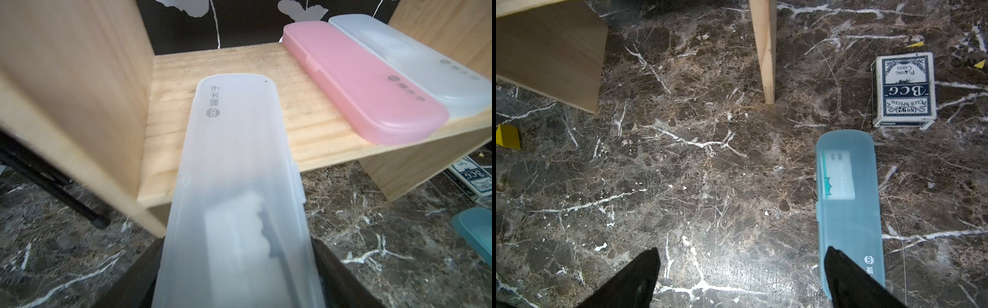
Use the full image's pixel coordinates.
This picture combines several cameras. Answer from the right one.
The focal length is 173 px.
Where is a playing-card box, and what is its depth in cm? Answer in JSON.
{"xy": [904, 90], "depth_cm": 23.7}
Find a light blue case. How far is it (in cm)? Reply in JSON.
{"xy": [846, 203], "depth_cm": 23.4}
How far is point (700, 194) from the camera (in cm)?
30.2
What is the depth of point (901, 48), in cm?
26.1
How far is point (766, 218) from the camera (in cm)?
27.2
